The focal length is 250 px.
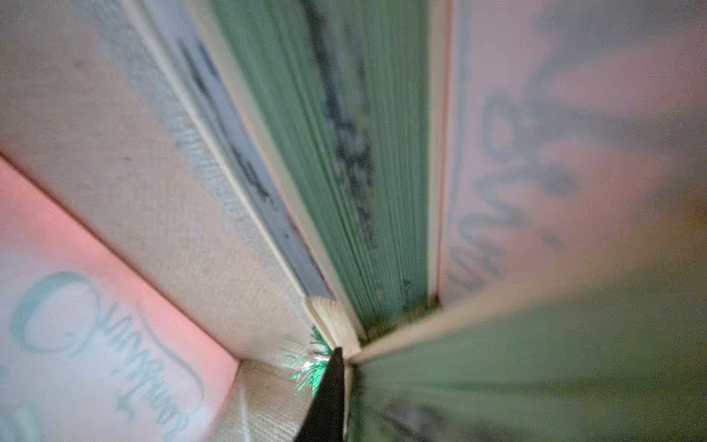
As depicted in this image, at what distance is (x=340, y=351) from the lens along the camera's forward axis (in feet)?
0.304

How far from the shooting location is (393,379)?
0.075m

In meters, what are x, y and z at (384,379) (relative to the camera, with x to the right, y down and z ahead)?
(0.015, 0.076, 0.127)

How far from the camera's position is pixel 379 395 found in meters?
0.117

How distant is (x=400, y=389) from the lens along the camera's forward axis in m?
0.072

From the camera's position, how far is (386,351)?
0.450ft

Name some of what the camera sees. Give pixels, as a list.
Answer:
- green folding fan (535, 364)

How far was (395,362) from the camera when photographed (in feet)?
0.433

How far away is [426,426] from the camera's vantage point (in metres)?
0.122

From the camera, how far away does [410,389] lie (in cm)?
12.7
